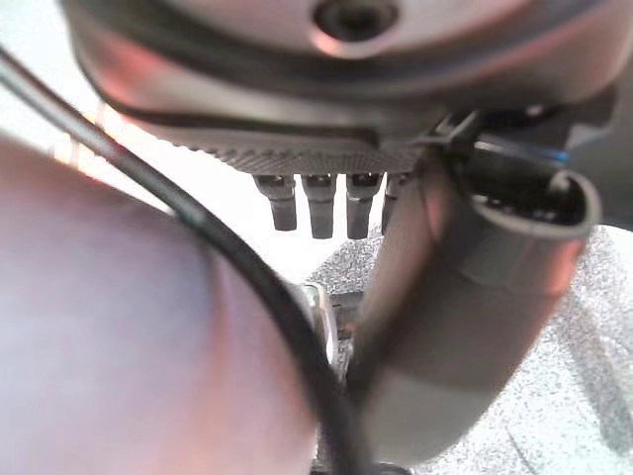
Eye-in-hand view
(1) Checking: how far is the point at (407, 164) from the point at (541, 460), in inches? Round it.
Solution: About 23in
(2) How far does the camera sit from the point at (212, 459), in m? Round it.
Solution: About 0.07m
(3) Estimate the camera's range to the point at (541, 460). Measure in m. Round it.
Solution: About 0.45m
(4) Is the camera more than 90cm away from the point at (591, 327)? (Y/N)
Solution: N
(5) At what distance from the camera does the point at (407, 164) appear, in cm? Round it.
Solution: About 7cm
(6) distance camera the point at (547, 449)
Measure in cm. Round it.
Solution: About 46cm
